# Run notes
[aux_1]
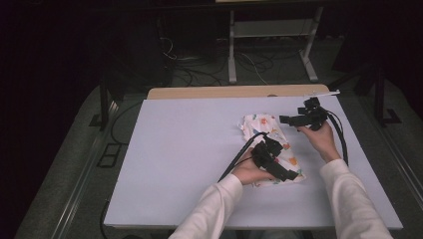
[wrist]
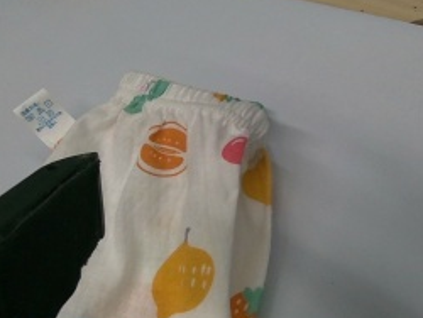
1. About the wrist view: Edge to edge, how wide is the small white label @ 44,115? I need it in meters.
Approx. 0.017 meters.
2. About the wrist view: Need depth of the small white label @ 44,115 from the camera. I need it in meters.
Approx. 0.214 meters.
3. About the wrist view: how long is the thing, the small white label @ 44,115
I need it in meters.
Approx. 0.031 meters.
